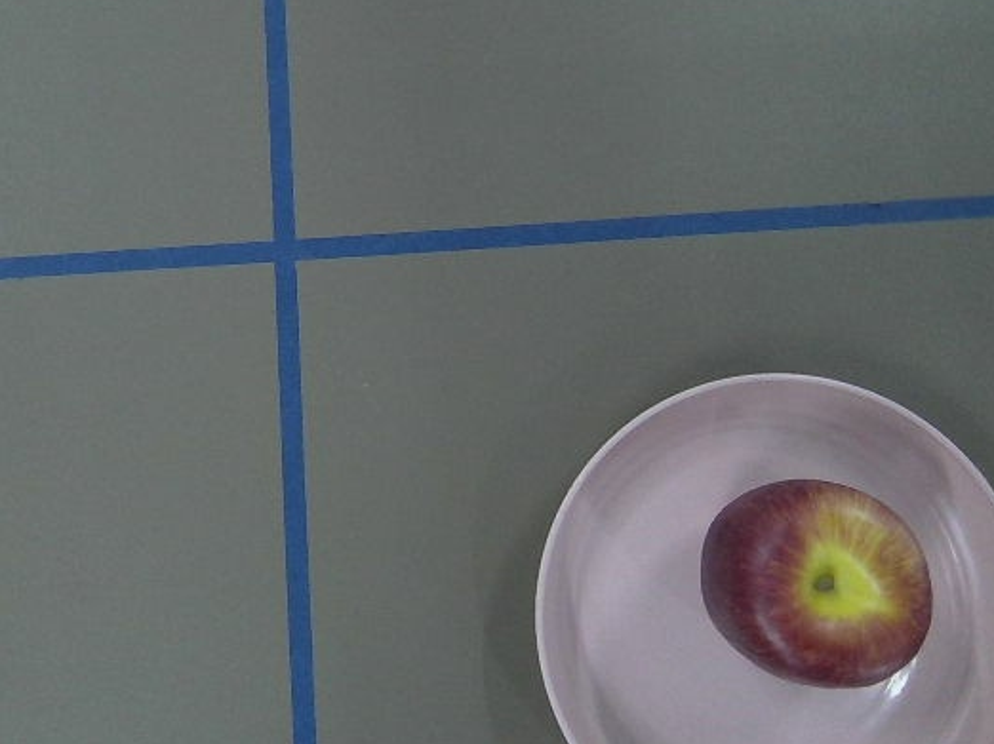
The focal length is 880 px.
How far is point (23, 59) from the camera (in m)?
0.424
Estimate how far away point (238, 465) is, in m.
0.398
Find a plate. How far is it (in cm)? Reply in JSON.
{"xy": [690, 737], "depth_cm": 37.2}
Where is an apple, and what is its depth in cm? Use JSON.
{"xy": [817, 590], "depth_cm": 31.2}
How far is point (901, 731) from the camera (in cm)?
36.8
